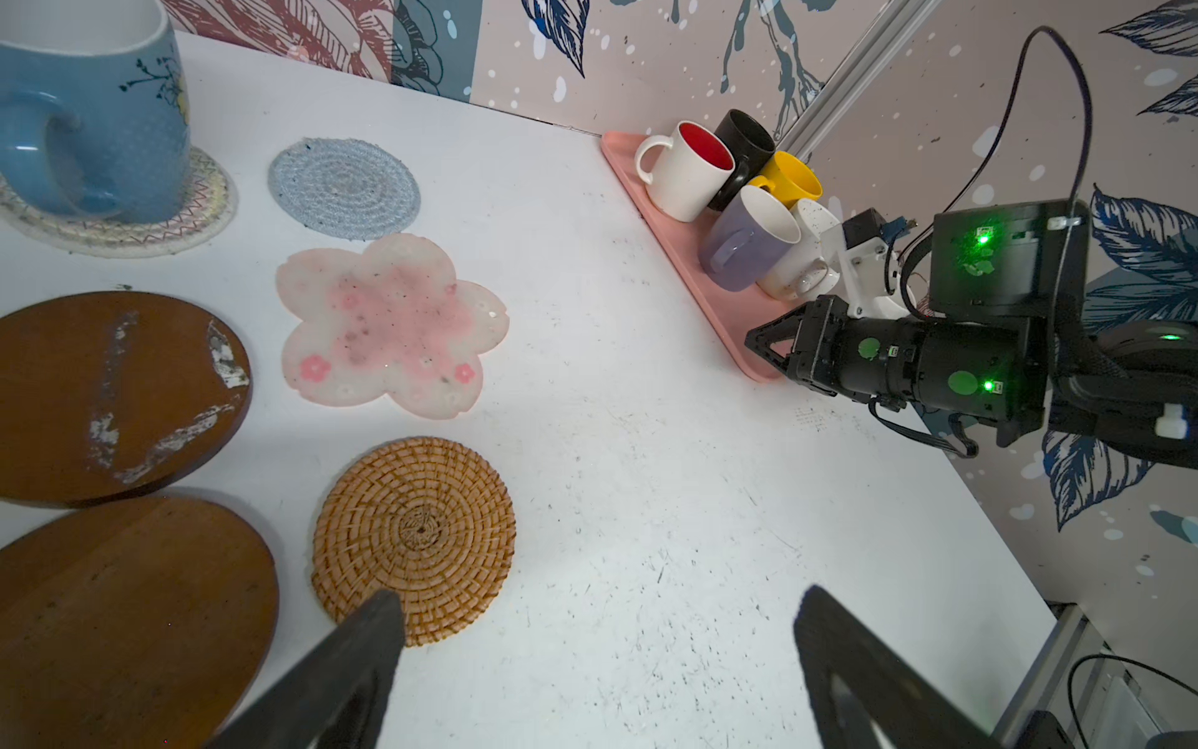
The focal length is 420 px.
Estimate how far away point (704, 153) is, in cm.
54.1
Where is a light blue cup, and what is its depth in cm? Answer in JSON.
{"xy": [97, 151], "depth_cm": 20.7}
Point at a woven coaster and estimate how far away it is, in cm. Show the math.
Position in the image: (418, 518)
Opposite edges: (322, 508), (509, 569)
Span in the image = √((509 − 322)² + (569 − 508)²) = 197 px
True span ≈ 10.7 cm
Distance from the camera = focal length × true span ÷ span in the image = 420 × 10.7 ÷ 197 = 22.8 cm
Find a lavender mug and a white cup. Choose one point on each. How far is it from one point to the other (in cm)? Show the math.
Lavender mug: at (755, 232), depth ≈ 45.3 cm
White cup: at (692, 170), depth ≈ 49.1 cm
Gap in the image plane ≈ 9.8 cm
Depth gap = 49.1 − 45.3 = 3.8 cm
Straight-line distance = √(gap in the image plane² + depth gap²) = √(9.8² + 3.8²) = 10.5 cm
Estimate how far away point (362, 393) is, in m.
0.27
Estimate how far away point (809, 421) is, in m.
0.46
